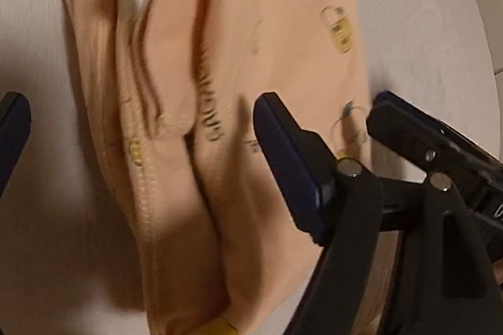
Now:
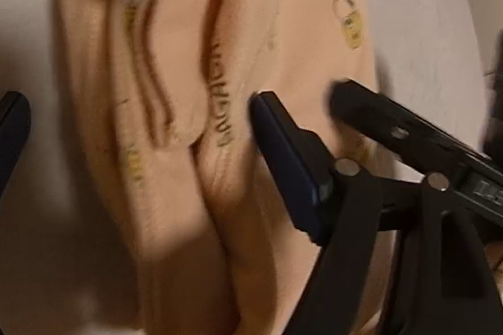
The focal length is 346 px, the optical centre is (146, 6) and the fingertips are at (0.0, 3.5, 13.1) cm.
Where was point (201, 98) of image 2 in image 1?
[190, 95]
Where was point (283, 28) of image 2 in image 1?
[270, 35]
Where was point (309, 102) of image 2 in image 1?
[300, 102]
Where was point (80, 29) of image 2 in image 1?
[89, 42]
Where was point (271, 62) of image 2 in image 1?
[255, 65]
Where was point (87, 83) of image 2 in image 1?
[96, 87]
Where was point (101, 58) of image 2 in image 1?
[107, 66]
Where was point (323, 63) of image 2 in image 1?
[312, 66]
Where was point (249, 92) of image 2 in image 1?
[237, 91]
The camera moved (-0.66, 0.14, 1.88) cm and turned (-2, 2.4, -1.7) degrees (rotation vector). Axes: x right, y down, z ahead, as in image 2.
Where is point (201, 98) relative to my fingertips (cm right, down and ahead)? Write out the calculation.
Match in image 1: (190, 95)
Lens distortion: small
Corrected for the turn = (190, 95) rotated by (2, -2.4, 1.7) degrees = (173, 83)
Disparity in x = 173 − 201 = -28 px
Pixels from centre = 173 − 146 = 27 px
Depth = (focal length × move right − pixels from centre × move ahead) ÷ disparity = (346 × (-0.66) − 27 × 1.88) ÷ (-28) = (-228.36 − 50.76) ÷ (-28) = -279.12 ÷ (-28) = 10.0 cm
Right of the camera = (x − centre x) × depth ÷ focal length = (201 − 146) × 10.0 ÷ 346 = 1.6 cm
Down from the camera = (y − centre y) × depth ÷ focal length = (98 − 6) × 10.0 ÷ 346 = 2.7 cm
Offset = (right, down, depth) − fingertips = (1.6, 2.7, 10.0) − (0.0, 3.5, 13.1) = (1.6, -0.8, -3.1) cm
Between the fingers? maybe
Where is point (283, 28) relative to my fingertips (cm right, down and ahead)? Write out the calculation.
Match in image 1: (270, 35)
Lens distortion: small
Corrected for the turn = (270, 35) rotated by (2, -2.4, 1.7) degrees = (253, 26)
Disparity in x = 253 − 283 = -30 px
Pixels from centre = 253 − 146 = 107 px
Depth = (focal length × move right − pixels from centre × move ahead) ÷ disparity = (346 × (-0.66) − 107 × 1.88) ÷ (-30) = (-228.36 − 201.16) ÷ (-30) = -429.52 ÷ (-30) = 14.3 cm
Right of the camera ≈ 6.0 cm
Down from the camera ≈ 0.9 cm
Offset = (right, down, depth) − fingertips = (6.0, 0.9, 14.3) − (0.0, 3.5, 13.1) = (6.0, -2.6, 1.2) cm
Between the fingers? no
